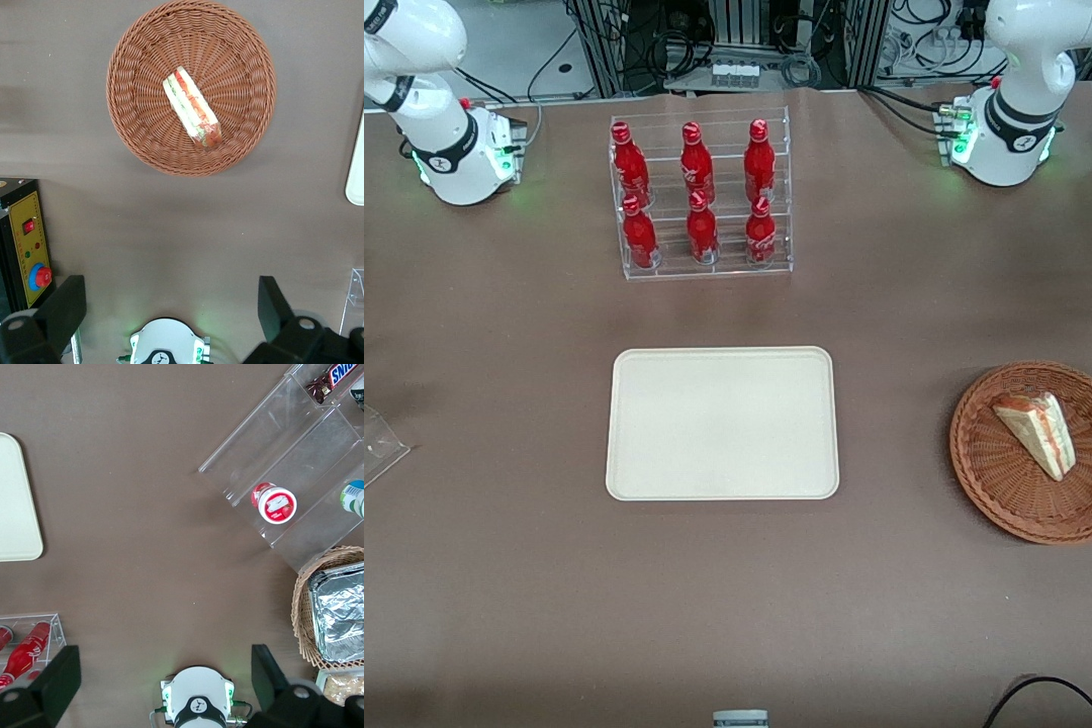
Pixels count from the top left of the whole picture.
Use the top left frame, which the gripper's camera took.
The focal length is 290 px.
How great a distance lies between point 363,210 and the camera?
0.593 metres

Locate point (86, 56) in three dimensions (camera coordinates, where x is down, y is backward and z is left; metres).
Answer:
(-0.235, -0.561, 0.178)

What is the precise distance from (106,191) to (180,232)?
184 mm

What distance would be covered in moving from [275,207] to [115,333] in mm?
519

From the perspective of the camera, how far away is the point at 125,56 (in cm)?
51.9

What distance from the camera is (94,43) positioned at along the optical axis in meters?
0.553

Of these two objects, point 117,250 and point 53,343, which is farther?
point 117,250

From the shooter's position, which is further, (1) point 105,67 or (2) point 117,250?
(2) point 117,250

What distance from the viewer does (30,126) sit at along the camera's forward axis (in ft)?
2.008

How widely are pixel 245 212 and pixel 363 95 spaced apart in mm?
317

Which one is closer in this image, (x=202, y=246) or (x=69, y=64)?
(x=69, y=64)

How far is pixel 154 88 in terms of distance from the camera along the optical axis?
22.00 inches

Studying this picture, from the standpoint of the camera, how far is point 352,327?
0.676 metres

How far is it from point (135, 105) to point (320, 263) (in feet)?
1.708

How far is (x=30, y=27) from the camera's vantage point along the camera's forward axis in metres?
0.557

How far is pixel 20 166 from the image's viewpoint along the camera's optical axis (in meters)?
0.640

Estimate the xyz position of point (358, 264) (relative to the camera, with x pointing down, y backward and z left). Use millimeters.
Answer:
(185, -630, -392)

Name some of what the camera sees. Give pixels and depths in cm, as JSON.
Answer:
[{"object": "yellow panel", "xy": [26, 247], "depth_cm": 60.5}]
